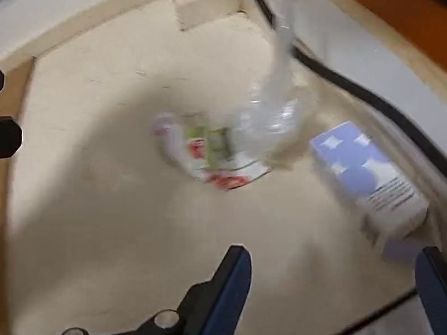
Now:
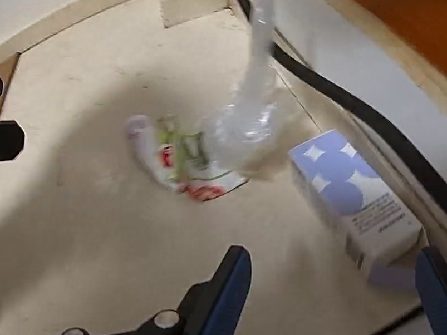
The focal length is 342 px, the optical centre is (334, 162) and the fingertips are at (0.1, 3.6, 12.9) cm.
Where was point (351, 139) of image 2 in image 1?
[365, 129]
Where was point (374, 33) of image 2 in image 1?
[382, 35]
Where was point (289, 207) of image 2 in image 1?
[309, 193]
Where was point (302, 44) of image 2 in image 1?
[317, 44]
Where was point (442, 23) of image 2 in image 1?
[441, 28]
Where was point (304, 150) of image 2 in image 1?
[323, 140]
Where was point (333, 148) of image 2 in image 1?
[349, 138]
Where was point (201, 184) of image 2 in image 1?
[228, 174]
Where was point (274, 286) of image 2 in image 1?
[293, 266]
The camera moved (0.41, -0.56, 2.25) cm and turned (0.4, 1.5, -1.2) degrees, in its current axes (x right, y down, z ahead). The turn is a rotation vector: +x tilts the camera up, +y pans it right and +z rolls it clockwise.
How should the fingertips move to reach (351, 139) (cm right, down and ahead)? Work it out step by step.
In image 1: (365, 129)
Lens distortion: small
Corrected for the turn = (365, 129) rotated by (-0.4, -1.5, 1.2) degrees = (357, 132)
Parallax in y = 132 − 139 = -7 px, too small to triangulate
Depth ≈ 21.8 cm
Right of the camera = (x − centre x) × depth / focal length = (351 − 334) × 21.8 / 342 = 1.1 cm
Down from the camera = (y − centre y) × depth / focal length = (139 − 162) × 21.8 / 342 = -1.5 cm
From the fingertips = (right, down, depth) − fingertips = (1.1, -1.5, 21.8) − (0.1, 3.6, 12.9) = (1.0, -5.1, 8.9) cm
Between the fingers? no
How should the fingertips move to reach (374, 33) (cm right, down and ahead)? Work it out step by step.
In image 1: (382, 35)
Lens distortion: small
Corrected for the turn = (382, 35) rotated by (-0.4, -1.5, 1.2) degrees = (375, 39)
Parallax in y = 39 − 33 = 6 px, too small to triangulate
Depth ≈ 15.0 cm
Right of the camera ≈ 1.9 cm
Down from the camera ≈ -6.0 cm
From the fingertips = (right, down, depth) − fingertips = (1.9, -6.0, 15.0) − (0.1, 3.6, 12.9) = (1.8, -9.6, 2.1) cm
Between the fingers? no
